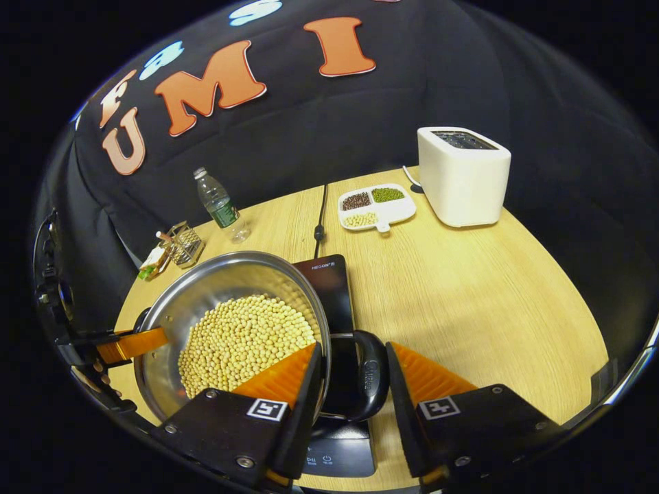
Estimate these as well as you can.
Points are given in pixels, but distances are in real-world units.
The vector from the spot at (465, 260) to the spot at (287, 209) has a length of 43 centimeters.
Of the spot at (522, 158) and the spot at (480, 249), the one farther from the camera is the spot at (522, 158).
The camera is separated from the spot at (191, 280) by 27 centimeters.
The camera sees the spot at (406, 157) at a depth of 58 centimeters.
The estimated distance from the spot at (522, 158) to the spot at (480, 249) is 64 centimeters.
